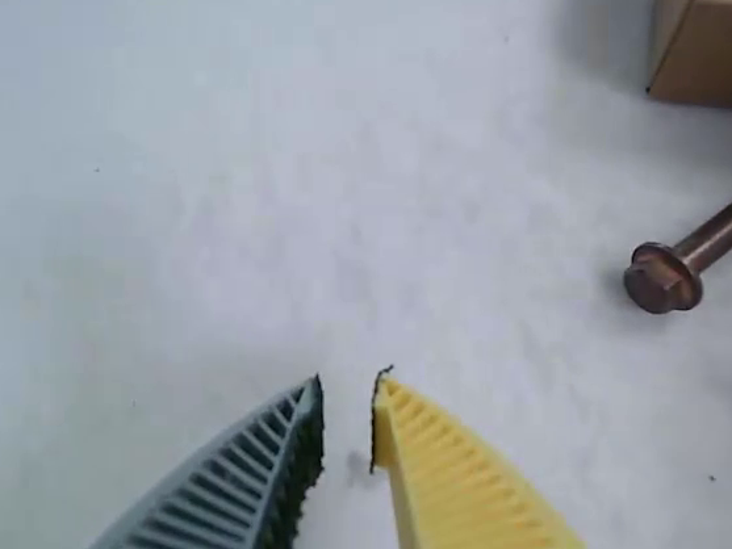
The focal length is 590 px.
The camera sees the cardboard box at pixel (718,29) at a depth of 16.5 centimetres.
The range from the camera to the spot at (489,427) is 16.1 centimetres.
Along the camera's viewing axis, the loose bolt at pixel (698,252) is 14.7 centimetres out.
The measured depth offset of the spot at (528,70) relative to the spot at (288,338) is 3.0 centimetres.
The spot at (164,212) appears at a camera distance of 20.2 centimetres.
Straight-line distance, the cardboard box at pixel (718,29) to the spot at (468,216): 8.4 centimetres.
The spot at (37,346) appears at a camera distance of 18.5 centimetres.
